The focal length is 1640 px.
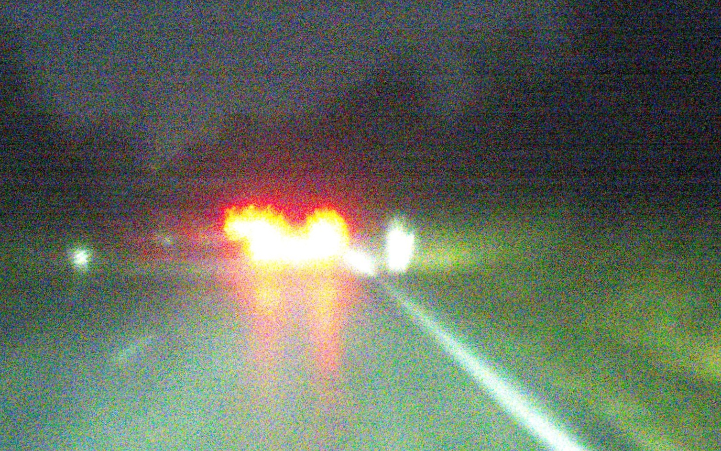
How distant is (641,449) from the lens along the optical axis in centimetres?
1047

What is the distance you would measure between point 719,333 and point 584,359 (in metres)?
2.66

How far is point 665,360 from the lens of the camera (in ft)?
56.8

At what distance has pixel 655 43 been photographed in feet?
120

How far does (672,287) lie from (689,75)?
36.8 ft

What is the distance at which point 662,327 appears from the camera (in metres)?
21.9

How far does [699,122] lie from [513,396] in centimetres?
1948

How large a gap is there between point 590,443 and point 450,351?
778cm

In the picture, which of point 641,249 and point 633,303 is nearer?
point 633,303

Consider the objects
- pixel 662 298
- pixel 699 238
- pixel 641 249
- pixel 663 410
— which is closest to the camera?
pixel 663 410

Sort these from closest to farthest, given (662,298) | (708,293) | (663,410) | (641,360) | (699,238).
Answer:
1. (663,410)
2. (641,360)
3. (708,293)
4. (662,298)
5. (699,238)

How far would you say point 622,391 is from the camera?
13.9m

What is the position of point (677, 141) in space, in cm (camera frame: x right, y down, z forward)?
(705, -186, 3654)

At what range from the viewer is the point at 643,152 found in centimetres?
3782

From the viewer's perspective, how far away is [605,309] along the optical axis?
26.7 metres

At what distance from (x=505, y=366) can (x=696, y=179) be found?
62.8 feet

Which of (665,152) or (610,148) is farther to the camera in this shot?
(610,148)

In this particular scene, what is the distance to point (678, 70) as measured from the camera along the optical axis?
1411 inches

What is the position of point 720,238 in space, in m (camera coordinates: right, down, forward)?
(6.13, 0.22, 28.04)

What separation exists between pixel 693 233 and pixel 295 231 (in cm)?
935

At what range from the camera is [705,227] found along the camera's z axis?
31.1m

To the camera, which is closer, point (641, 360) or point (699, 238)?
point (641, 360)

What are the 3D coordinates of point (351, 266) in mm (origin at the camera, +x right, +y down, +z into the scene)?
(-193, 902, 36657)
